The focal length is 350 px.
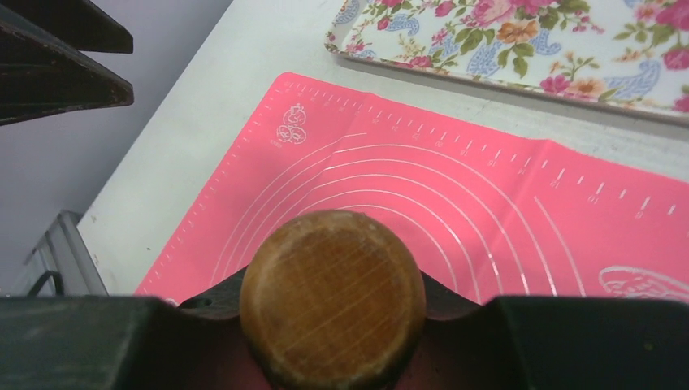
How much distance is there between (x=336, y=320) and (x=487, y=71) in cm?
22.6

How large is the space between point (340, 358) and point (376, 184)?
19.3cm

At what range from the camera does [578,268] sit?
172mm

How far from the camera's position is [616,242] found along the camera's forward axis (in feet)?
0.554

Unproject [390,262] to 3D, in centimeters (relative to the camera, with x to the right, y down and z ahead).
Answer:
(1.0, 1.3, 6.9)

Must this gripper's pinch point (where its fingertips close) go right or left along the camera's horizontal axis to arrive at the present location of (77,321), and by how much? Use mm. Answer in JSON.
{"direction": "left", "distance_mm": 21}

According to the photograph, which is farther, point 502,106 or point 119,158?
point 119,158

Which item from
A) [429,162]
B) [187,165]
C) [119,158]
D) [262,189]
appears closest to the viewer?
[429,162]

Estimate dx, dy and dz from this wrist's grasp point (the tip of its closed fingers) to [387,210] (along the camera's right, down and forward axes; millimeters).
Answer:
(34, -8, 89)

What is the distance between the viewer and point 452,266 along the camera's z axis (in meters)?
0.203

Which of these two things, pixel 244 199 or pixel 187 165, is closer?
pixel 244 199

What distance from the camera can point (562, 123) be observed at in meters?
0.203

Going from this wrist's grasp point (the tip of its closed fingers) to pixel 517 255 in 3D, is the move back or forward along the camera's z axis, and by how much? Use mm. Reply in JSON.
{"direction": "forward", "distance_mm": 39}

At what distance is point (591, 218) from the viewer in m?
0.177

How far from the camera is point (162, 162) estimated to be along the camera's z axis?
1.370 feet

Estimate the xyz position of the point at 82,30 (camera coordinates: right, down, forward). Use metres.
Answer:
(-0.154, -0.097, 0.207)

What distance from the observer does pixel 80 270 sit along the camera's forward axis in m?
0.413

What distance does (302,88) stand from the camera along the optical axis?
33.6cm

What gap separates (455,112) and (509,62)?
4.6 cm

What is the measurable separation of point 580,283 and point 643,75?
0.392 ft

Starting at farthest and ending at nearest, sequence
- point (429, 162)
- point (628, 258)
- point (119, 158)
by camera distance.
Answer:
point (119, 158)
point (429, 162)
point (628, 258)

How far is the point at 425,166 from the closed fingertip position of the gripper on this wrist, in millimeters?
112

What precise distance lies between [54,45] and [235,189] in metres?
0.184

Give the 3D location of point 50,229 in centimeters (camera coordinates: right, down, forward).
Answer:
(-41.1, 5.0, 49.1)

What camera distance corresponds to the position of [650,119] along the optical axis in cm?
18.1

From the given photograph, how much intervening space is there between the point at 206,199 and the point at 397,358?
314 mm
